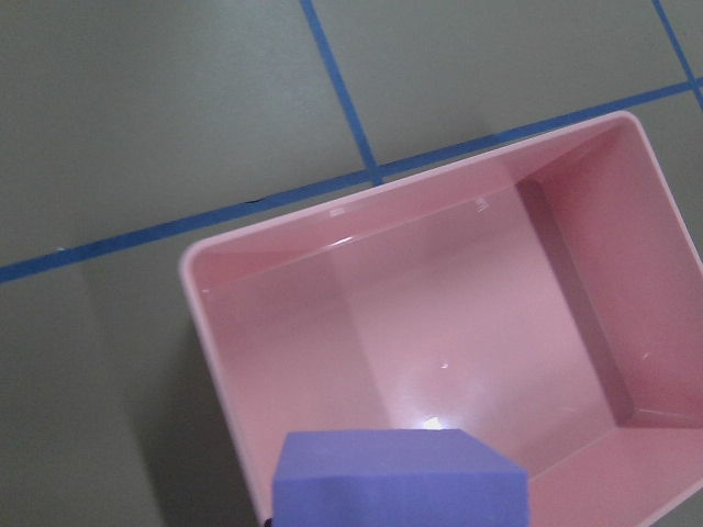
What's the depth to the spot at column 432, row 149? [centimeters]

42.9 centimeters.

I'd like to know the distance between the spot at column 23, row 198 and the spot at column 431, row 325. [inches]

11.6 inches.

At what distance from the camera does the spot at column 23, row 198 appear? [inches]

12.9 inches.

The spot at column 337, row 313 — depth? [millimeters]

373 millimeters.

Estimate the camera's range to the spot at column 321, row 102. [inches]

16.0 inches.

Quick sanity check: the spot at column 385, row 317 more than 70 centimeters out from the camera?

No.

